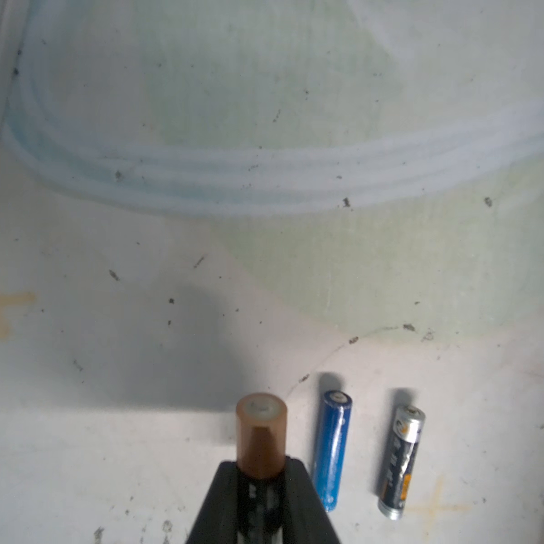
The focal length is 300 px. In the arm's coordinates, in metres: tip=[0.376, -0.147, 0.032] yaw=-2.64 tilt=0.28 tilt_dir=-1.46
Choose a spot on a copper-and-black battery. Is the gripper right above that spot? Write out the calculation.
Copper-and-black battery: pixel (260, 438)
Spot straight below the gripper: (261, 459)
Gap right in the picture ≈ -0.002 m
Gap up in the picture ≈ 0.015 m
Picture right, in the arm's axes = (cos(yaw), sin(yaw)) = (cos(-2.64), sin(-2.64)) = (-0.877, -0.481)
Picture up, in the arm's axes = (-sin(yaw), cos(yaw)) = (0.481, -0.877)
Move = gap right * picture right + gap up * picture up = -0.002 * (-0.877, -0.481) + 0.015 * (0.481, -0.877) = (0.009, -0.012) m
Target = tip + move = (0.376, -0.147) + (0.009, -0.012) = (0.385, -0.159) m
Length of the move = sqrt(0.009^2 + (-0.012)^2) = 0.015 m
Lined up (within 0.02 m)? 0.015 < 0.02, so yes
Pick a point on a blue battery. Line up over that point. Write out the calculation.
Blue battery: pixel (333, 446)
Spot straight below the gripper: (261, 459)
Gap right in the picture ≈ 0.027 m
Gap up in the picture ≈ -0.007 m (as if seen from straight overhead; perspective puts the point's pixel above the landing spot)
Picture right, in the arm's axes = (cos(yaw), sin(yaw)) = (cos(-2.64), sin(-2.64)) = (-0.877, -0.481)
Picture up, in the arm's axes = (-sin(yaw), cos(yaw)) = (0.481, -0.877)
Move = gap right * picture right + gap up * picture up = 0.027 * (-0.877, -0.481) + (-0.007) * (0.481, -0.877) = (-0.027, -0.007) m
Target = tip + move = (0.376, -0.147) + (-0.027, -0.007) = (0.349, -0.154) m
Length of the move = sqrt((-0.027)^2 + (-0.007)^2) = 0.028 m
Lined up already (within 0.02 m)? 0.028 >= 0.02, so no
